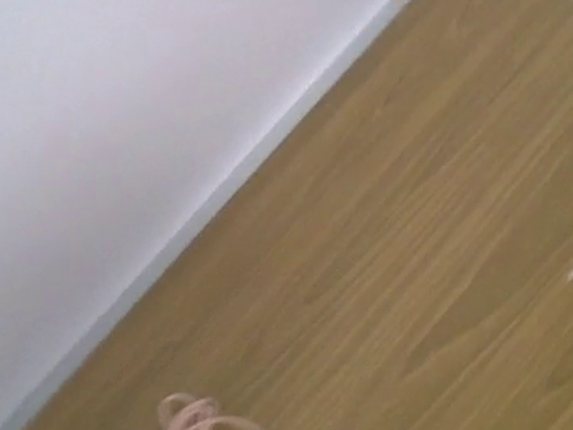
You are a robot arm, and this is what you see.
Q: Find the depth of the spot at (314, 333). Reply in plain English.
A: The estimated depth of the spot at (314, 333) from the camera is 44.7 cm.
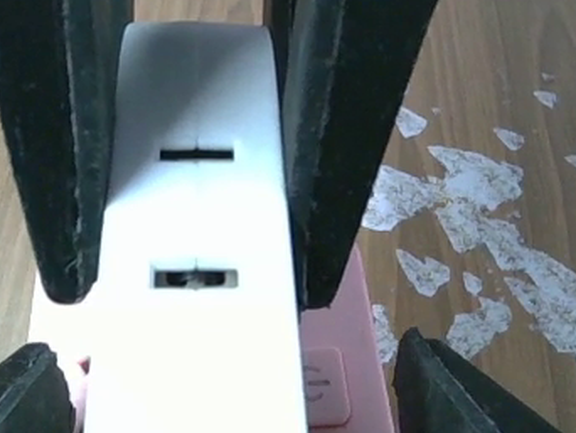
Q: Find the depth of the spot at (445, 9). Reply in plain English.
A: The estimated depth of the spot at (445, 9) from the camera is 28.3 cm.
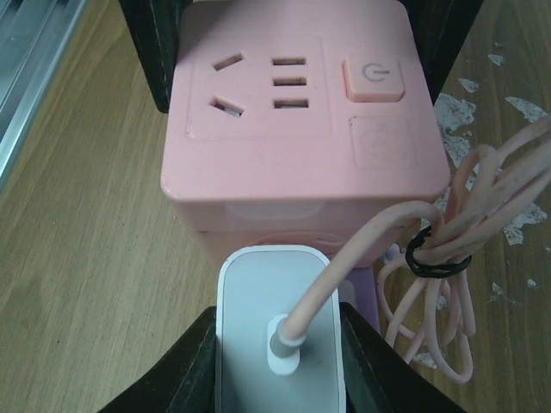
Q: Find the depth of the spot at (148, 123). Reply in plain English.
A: The estimated depth of the spot at (148, 123) from the camera is 18.1 cm.
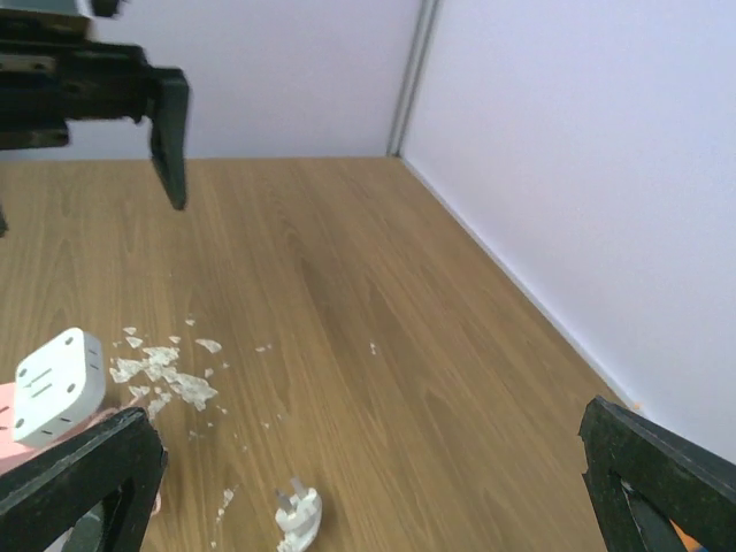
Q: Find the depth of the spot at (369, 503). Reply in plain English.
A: The estimated depth of the spot at (369, 503) from the camera is 37.6 cm.
